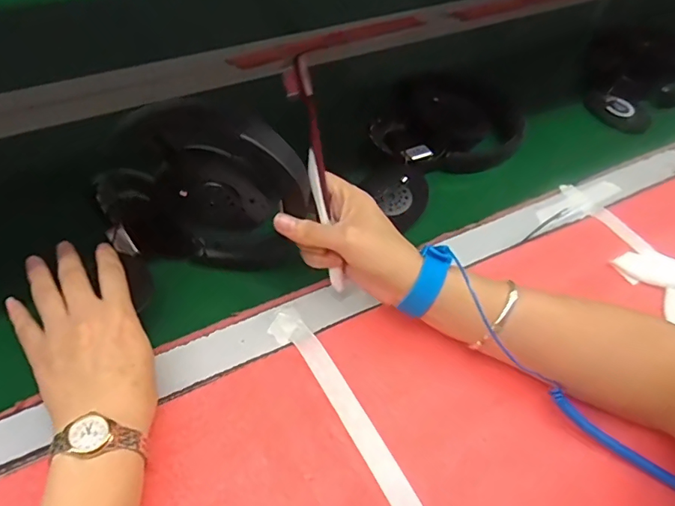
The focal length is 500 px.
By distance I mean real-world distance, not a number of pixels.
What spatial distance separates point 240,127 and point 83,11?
1.523 ft

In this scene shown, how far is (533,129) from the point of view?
66.7 cm

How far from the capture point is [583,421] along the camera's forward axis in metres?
0.38

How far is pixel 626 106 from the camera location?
665 mm

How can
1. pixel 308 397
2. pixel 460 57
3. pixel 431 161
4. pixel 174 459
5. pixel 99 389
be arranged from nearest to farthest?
pixel 99 389 < pixel 174 459 < pixel 308 397 < pixel 431 161 < pixel 460 57

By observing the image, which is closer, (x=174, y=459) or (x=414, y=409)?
(x=174, y=459)

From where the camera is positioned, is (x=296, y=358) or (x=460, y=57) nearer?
(x=296, y=358)

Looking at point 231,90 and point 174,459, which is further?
point 231,90

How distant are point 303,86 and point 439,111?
0.27 meters

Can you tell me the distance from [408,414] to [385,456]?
3.8 centimetres

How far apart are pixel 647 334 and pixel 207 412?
31.8 centimetres

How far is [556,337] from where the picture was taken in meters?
0.38

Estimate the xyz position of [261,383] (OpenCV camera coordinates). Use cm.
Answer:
(-5.8, 9.9, 37.3)

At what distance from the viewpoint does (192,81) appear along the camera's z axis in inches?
23.69

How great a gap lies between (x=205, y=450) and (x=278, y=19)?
0.81 m

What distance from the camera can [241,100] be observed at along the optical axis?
55.8 centimetres

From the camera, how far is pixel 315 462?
34.7 cm

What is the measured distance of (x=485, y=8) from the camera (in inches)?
31.98

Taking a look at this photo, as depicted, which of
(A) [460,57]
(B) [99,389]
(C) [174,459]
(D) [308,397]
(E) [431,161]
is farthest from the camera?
(A) [460,57]

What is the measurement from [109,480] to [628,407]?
1.172ft

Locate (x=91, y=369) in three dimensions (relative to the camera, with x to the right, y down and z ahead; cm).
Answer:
(-15.6, 7.4, 30.1)

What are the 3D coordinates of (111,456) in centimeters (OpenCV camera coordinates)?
(-13.1, 11.8, 27.8)

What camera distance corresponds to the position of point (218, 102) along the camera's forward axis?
55.4 centimetres
